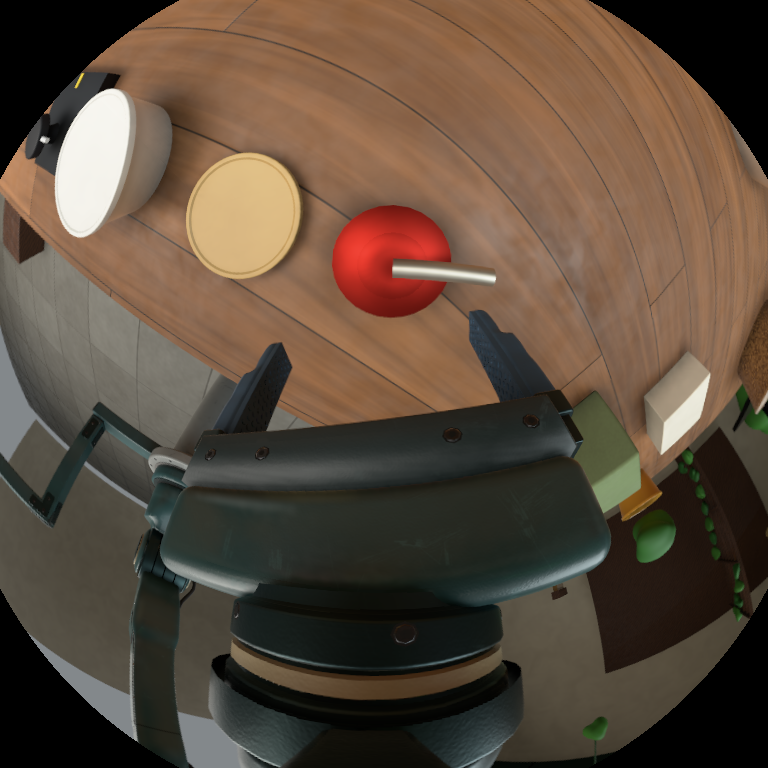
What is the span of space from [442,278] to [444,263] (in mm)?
12

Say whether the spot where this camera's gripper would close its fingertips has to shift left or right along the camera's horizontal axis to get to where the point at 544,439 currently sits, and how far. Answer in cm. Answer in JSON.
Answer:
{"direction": "right", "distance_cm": 4.3}

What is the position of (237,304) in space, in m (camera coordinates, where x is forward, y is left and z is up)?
(0.251, 0.163, 0.088)

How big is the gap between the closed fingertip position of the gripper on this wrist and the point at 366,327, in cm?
13.1

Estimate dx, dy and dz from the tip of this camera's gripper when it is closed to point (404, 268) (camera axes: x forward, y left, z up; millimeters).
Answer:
(31, -21, 60)

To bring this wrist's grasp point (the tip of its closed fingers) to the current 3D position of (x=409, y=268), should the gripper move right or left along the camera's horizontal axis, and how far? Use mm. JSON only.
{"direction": "right", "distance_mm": 24}

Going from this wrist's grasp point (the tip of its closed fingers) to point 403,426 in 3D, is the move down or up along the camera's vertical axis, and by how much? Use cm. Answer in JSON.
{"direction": "down", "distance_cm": 3.7}

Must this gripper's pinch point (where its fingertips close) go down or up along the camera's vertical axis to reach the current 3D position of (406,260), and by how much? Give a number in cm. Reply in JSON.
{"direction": "up", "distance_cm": 6.7}

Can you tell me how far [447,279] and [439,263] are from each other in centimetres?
1.4

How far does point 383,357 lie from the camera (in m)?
0.300

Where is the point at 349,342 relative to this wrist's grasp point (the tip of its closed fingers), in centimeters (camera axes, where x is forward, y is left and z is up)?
(13.7, 3.3, 2.0)

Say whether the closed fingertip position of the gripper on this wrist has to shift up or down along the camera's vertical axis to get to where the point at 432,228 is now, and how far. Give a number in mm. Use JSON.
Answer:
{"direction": "up", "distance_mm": 96}

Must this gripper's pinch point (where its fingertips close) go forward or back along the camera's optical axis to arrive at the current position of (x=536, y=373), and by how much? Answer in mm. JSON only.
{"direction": "back", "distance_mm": 62}

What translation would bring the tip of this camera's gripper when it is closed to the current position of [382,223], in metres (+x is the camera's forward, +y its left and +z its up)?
(0.022, -0.004, 0.095)

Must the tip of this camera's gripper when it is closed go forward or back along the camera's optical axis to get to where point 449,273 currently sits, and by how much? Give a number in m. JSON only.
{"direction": "forward", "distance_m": 0.031}

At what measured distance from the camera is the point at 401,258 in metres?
0.188

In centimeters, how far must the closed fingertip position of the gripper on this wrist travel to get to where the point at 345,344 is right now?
14.4

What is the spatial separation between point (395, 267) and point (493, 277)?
0.076m

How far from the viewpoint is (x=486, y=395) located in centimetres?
34.0

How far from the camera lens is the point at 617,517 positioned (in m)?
2.170
